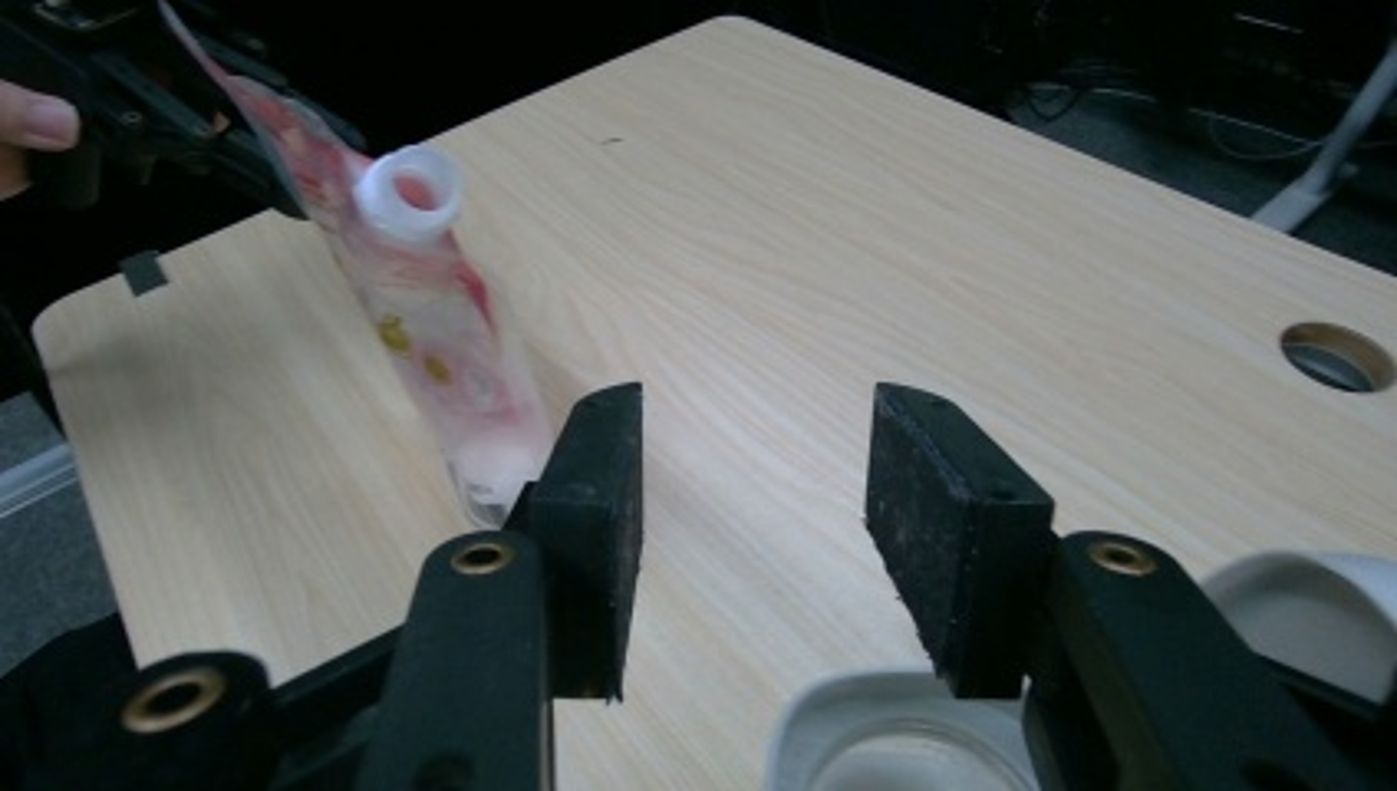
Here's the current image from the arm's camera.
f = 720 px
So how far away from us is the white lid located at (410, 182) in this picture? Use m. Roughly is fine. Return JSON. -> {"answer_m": 0.16}
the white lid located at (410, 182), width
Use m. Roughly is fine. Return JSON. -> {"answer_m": 0.02}
